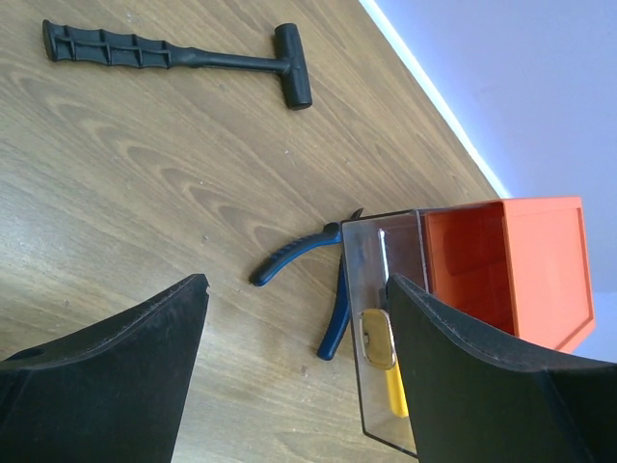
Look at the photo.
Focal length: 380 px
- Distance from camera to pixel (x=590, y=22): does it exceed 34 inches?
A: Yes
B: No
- B
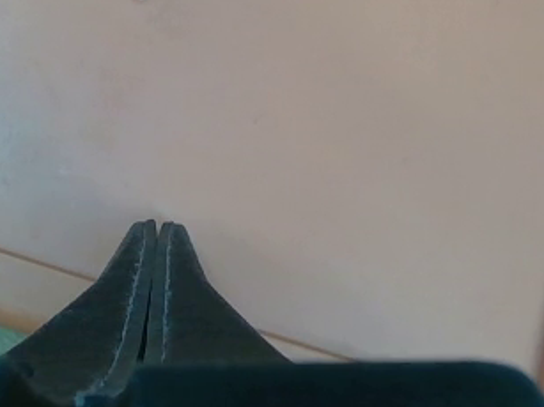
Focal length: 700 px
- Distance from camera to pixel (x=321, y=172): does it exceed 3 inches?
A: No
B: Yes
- B
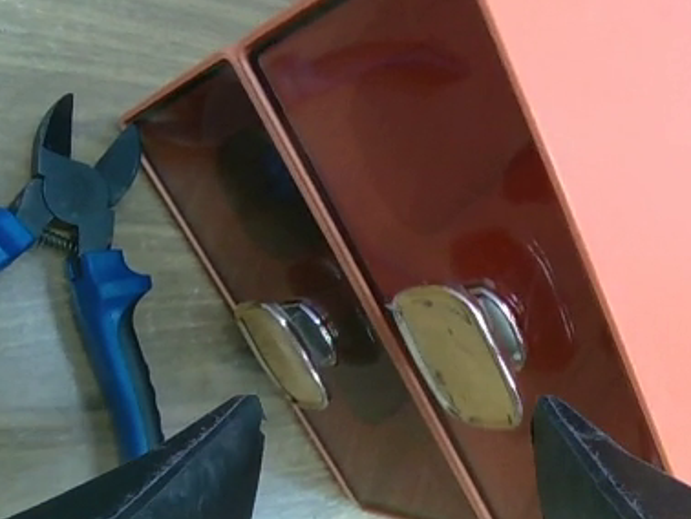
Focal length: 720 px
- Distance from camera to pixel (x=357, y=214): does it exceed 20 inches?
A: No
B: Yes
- A
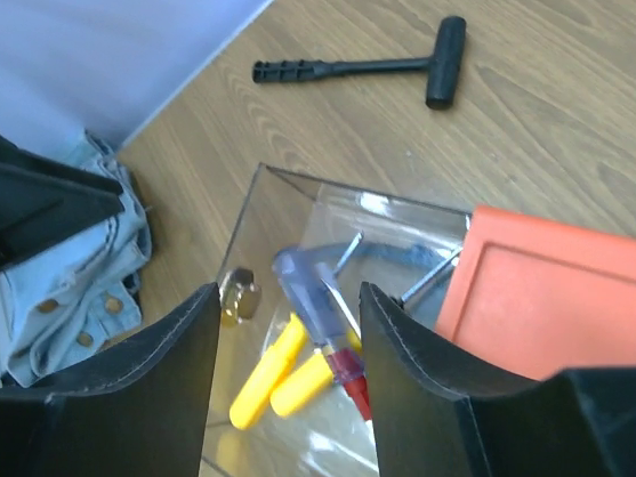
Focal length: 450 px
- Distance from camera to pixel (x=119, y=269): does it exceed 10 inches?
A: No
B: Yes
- B
